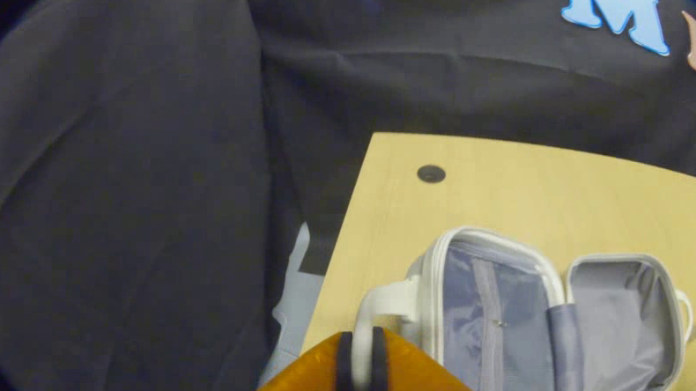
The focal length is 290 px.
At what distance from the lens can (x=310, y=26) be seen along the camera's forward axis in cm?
78.2

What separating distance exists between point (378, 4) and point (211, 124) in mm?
665

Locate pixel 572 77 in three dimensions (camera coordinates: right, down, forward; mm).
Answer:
(664, -428, 575)

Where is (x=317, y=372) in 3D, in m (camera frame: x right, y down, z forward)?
(-0.014, 0.085, 0.098)

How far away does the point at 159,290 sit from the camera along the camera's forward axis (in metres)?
0.632

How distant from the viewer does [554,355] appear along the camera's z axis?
0.230m

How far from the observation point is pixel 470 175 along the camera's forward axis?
618mm

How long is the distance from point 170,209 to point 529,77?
1136 millimetres

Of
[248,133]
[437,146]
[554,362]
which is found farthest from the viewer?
[248,133]

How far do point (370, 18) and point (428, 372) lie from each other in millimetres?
936

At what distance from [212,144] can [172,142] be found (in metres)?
0.168

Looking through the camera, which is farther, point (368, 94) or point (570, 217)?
point (368, 94)

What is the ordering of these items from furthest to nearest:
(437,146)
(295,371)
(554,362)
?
(437,146) > (554,362) > (295,371)

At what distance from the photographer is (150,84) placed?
54.5 centimetres

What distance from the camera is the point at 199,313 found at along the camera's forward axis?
784 mm

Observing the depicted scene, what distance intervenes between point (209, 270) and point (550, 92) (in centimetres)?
128.9

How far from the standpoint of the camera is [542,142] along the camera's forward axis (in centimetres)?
76.8

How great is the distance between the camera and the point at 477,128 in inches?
33.06

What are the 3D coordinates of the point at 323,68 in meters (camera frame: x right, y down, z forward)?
(-0.087, -0.502, 0.885)

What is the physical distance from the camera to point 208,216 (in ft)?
2.759

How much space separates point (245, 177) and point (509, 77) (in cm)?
98.3

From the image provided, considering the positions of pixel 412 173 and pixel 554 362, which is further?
pixel 412 173

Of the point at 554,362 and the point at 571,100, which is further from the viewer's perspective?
the point at 571,100
